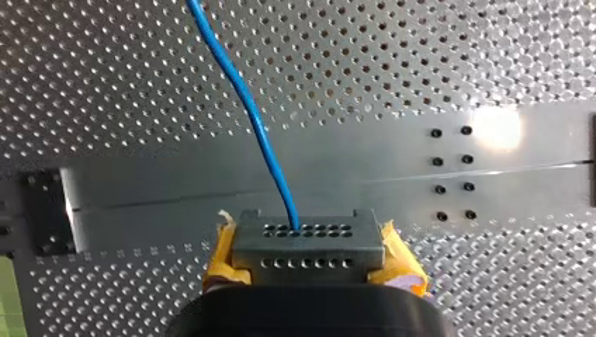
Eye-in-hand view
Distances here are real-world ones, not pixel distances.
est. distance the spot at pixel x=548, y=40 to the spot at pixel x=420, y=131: 0.153 meters
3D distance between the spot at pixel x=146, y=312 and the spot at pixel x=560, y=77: 0.520 meters
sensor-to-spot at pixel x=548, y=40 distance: 0.426 meters
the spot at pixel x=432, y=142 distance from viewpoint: 0.450 meters
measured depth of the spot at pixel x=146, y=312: 0.501 meters
